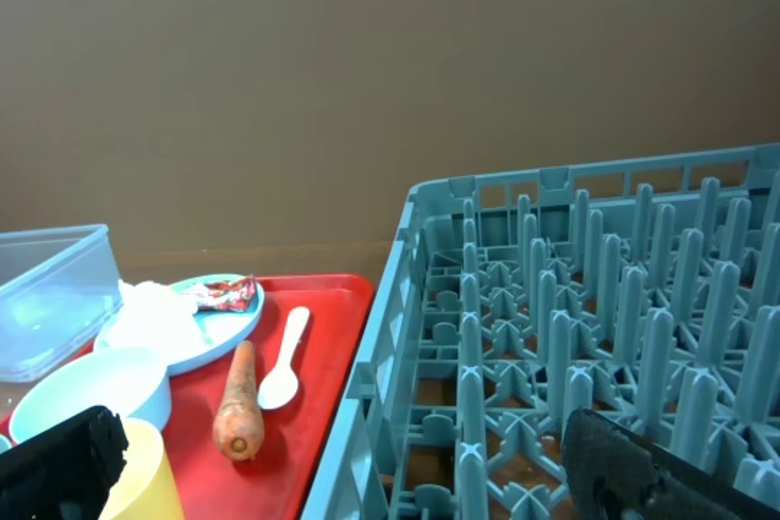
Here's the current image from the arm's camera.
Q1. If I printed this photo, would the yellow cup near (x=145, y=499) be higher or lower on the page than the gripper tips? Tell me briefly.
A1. In the photo, the yellow cup near (x=145, y=499) appears lower than the gripper tips.

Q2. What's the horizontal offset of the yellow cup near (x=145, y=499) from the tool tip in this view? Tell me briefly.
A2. Something like 96 mm to the left.

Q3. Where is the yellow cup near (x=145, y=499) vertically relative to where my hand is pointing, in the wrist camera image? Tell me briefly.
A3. Jog 131 mm down.

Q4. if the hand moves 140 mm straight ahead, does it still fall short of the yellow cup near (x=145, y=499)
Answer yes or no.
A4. no

